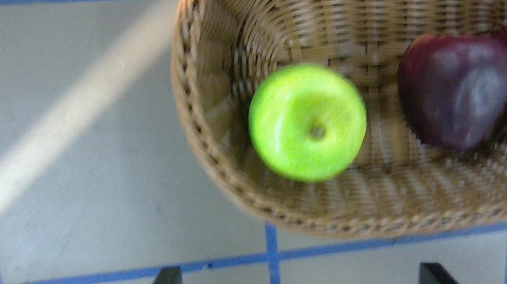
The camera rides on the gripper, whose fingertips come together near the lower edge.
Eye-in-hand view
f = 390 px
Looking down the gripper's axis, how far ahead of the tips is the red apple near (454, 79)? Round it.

Around 11 cm.

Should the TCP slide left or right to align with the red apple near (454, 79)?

Right.

